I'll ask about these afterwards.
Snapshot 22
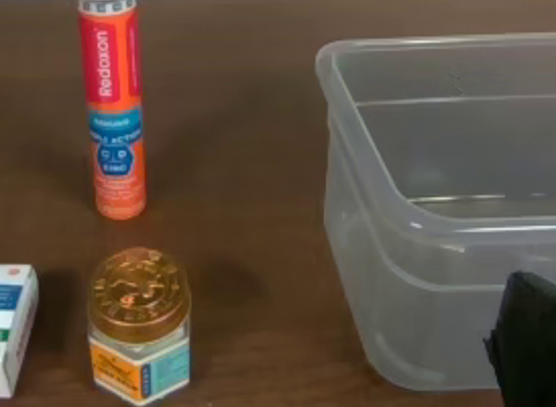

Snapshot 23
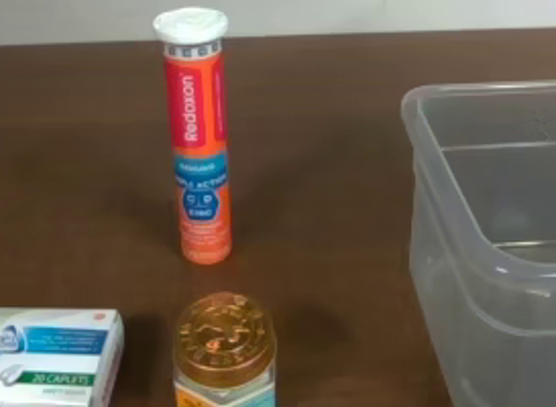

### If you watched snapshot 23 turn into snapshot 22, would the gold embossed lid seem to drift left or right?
left

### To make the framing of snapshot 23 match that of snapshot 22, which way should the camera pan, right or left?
right

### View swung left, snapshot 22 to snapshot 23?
yes

